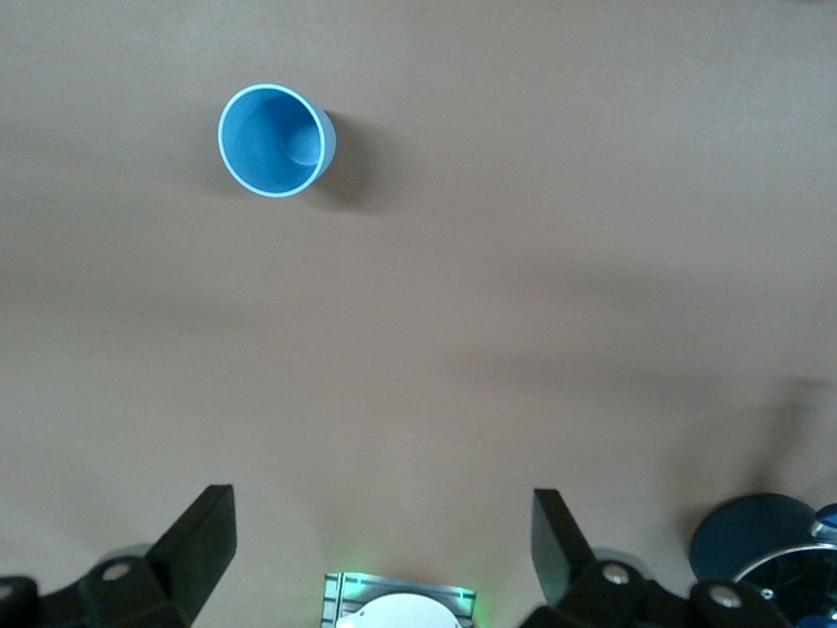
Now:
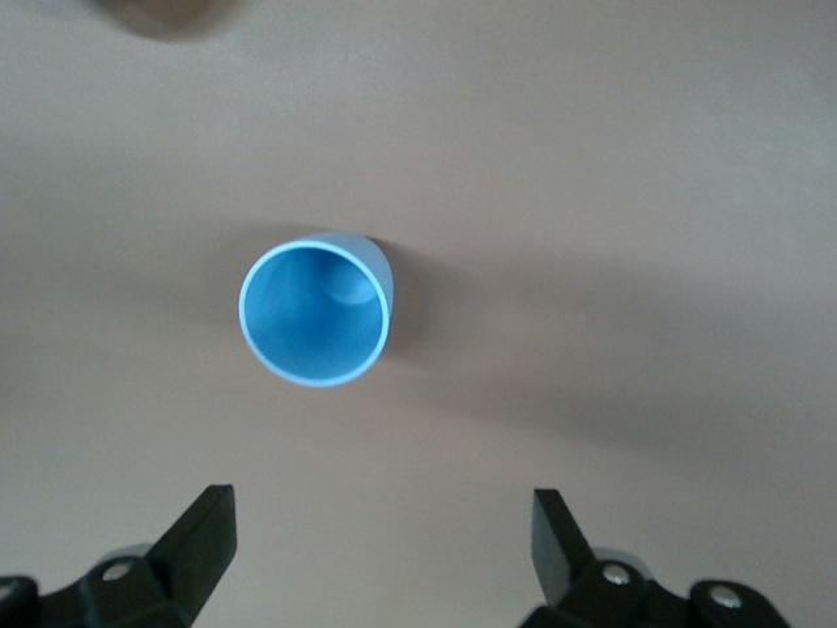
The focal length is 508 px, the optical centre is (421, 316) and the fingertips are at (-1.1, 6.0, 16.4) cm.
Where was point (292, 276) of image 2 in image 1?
[261, 128]
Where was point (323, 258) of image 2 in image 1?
[285, 121]
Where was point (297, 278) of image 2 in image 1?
[265, 131]
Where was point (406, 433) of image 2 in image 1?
[359, 271]
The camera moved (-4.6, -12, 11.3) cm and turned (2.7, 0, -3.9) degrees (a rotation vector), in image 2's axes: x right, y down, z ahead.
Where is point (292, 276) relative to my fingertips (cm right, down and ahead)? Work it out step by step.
Match in image 1: (261, 128)
Lens distortion: small
Without the rotation = (261, 128) rotated by (-2.7, 0, 3.9) degrees = (276, 145)
Disparity in y = 145 - 276 = -131 px
Pixels from centre = 145 - 316 = -171 px
Depth = (focal length * move down - pixels from centre * move ahead) / disparity = (508 * (-12) - (-171) * 11.3) / (-131) = (-6096 - (-1932.3)) / (-131) = -4163.7 / (-131) = 31.8 cm
Right of the camera = (x - centre x) * depth / focal length = (292 - 421) * 31.8 / 508 = -8.1 cm
Down from the camera = (y - centre y) * depth / focal length = (276 - 316) * 31.8 / 508 = -2.5 cm
Offset = (right, down, depth) - fingertips = (-8.1, -2.5, 31.8) - (-1.1, 6.0, 16.4) = (-7.0, -8.5, 15.4) cm
Would closing now pinch that exact spot? no
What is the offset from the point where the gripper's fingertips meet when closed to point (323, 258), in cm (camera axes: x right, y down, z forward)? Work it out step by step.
Match in image 1: (285, 121)
Lens distortion: small
Without the rotation = (285, 121) rotated by (-2.7, 0, 3.9) degrees = (300, 139)
Disparity in y = 139 - 258 = -119 px
Pixels from centre = 139 - 316 = -177 px
Depth = (focal length * move down - pixels from centre * move ahead) / disparity = (508 * (-12) - (-177) * 11.3) / (-119) = (-6096 - (-2000.1)) / (-119) = -4095.9 / (-119) = 34.4 cm
Right of the camera = (x - centre x) * depth / focal length = (323 - 421) * 34.4 / 508 = -6.6 cm
Down from the camera = (y - centre y) * depth / focal length = (258 - 316) * 34.4 / 508 = -3.9 cm
Offset = (right, down, depth) - fingertips = (-6.6, -3.9, 34.4) - (-1.1, 6.0, 16.4) = (-5.5, -9.9, 18.0) cm
Would closing now pinch that exact spot? no
